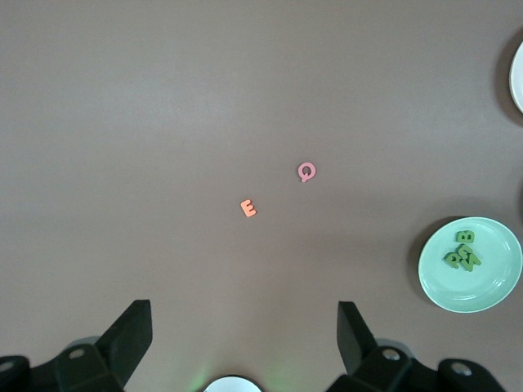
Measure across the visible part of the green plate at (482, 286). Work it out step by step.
Actual size ~ 19.9 cm
Edge pixels: (470, 217), (470, 313)
Apparent size = 313 - 217 = 96 px
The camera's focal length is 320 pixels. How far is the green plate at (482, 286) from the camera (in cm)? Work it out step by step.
Depth = focal length * actual size / apparent size = 320 * 19.9 / 96 = 66.3 cm
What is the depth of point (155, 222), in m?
0.649
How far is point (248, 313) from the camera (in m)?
0.677
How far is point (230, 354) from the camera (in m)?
0.696
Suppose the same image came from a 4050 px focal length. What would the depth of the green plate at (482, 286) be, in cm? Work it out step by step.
Depth = focal length * actual size / apparent size = 4050 * 19.9 / 96 = 839.5 cm
